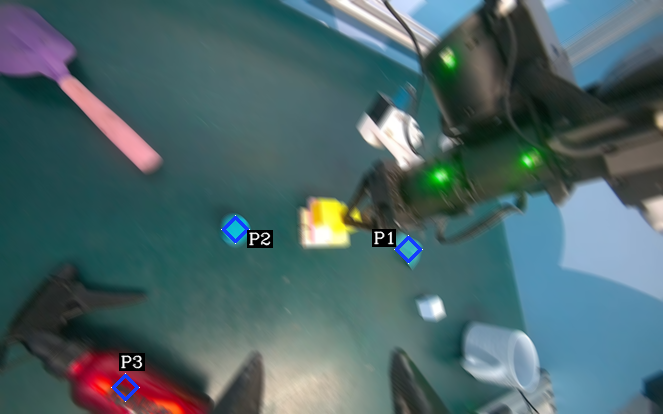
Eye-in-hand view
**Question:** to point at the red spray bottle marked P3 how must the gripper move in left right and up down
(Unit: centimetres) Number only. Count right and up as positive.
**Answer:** -17.3, -11.6

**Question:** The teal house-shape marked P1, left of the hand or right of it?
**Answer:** right

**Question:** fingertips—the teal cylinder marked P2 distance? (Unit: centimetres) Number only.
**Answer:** 22.0

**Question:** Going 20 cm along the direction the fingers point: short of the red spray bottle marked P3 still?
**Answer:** No

